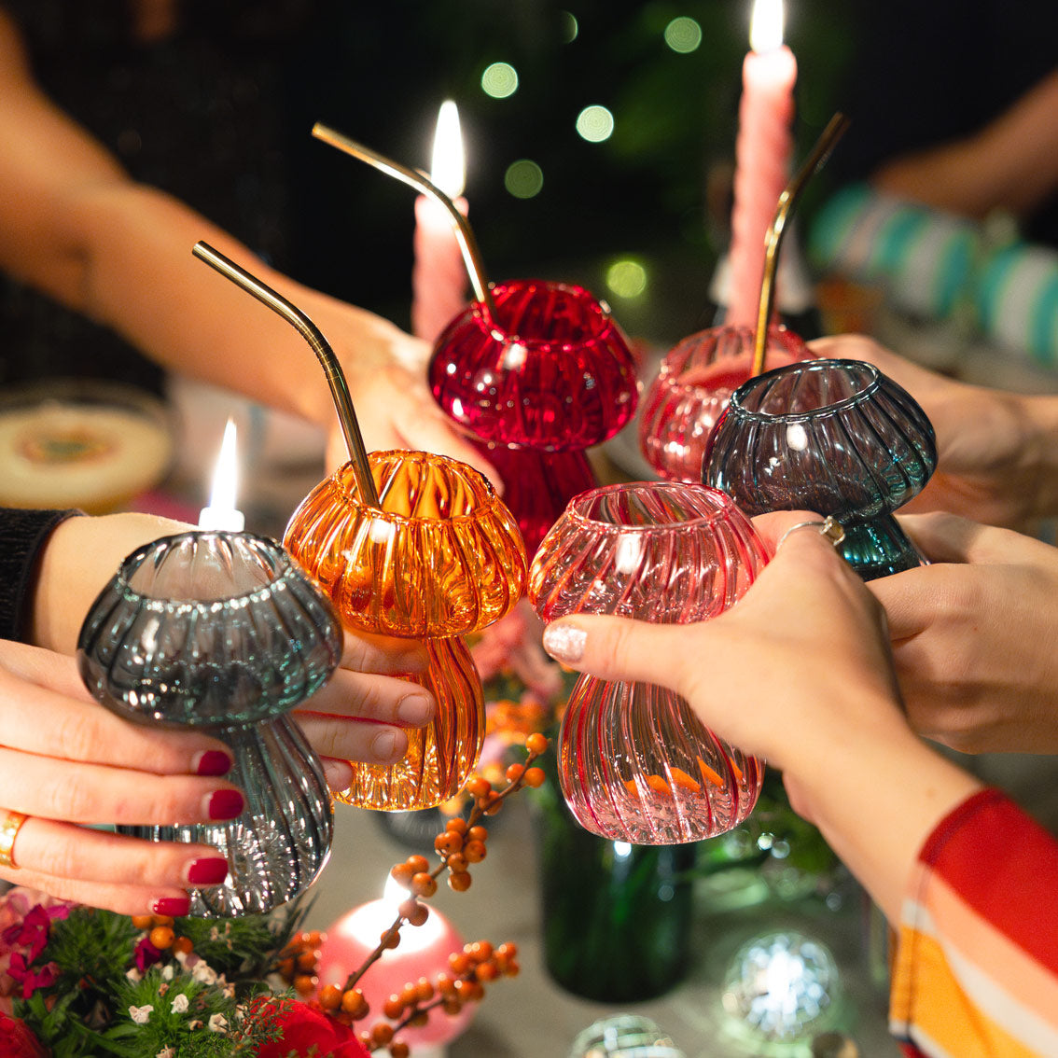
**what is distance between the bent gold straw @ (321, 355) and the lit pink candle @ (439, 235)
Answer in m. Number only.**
0.247

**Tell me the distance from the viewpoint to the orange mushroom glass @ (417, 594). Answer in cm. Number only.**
58.4

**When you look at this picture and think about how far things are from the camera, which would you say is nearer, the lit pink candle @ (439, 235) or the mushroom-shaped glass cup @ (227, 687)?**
mushroom-shaped glass cup

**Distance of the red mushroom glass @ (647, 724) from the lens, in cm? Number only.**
61.9

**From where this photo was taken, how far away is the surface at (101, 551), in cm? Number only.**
66.9

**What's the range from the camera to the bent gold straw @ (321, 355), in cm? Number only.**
59.6

